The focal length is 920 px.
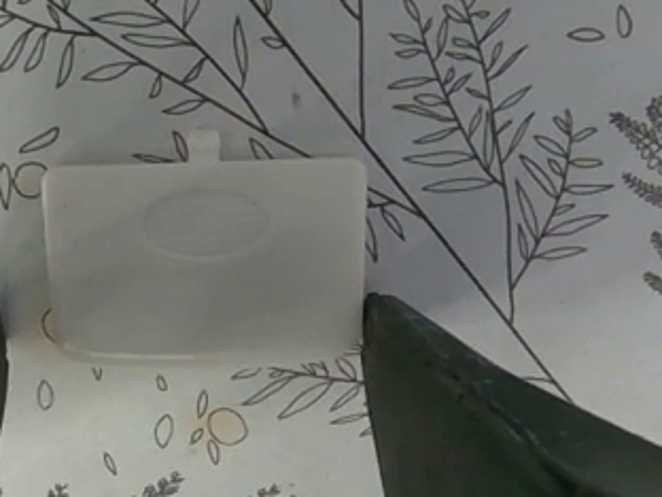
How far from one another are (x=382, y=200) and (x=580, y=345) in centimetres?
4.5

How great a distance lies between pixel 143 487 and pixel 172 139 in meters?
0.068

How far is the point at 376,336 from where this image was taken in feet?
0.468

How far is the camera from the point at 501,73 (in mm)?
139

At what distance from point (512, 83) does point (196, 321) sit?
61mm

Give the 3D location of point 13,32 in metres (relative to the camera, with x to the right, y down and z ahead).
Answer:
(-0.045, -0.031, 0.124)

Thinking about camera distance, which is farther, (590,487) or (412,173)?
(412,173)

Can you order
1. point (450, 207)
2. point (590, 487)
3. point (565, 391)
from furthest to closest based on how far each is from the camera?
point (565, 391) → point (450, 207) → point (590, 487)

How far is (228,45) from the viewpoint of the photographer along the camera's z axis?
0.428ft

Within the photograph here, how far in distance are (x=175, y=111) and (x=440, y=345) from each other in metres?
0.050

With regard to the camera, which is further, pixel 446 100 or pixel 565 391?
pixel 565 391

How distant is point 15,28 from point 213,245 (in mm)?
44

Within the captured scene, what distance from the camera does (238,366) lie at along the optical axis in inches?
6.15

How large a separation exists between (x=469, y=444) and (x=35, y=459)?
0.092 meters

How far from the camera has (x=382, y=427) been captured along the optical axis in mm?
140

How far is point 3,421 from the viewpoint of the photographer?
0.458ft

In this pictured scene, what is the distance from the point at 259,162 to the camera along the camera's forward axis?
139 millimetres

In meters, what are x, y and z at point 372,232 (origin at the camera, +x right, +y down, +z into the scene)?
(0.006, -0.003, 0.148)

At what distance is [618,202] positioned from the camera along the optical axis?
15.2 cm

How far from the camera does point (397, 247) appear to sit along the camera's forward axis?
0.150 m

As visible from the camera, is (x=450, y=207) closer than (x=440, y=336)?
No

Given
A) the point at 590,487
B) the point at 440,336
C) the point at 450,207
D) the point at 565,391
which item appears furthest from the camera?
the point at 565,391

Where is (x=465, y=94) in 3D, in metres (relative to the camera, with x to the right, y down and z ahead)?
(0.019, -0.023, 0.140)
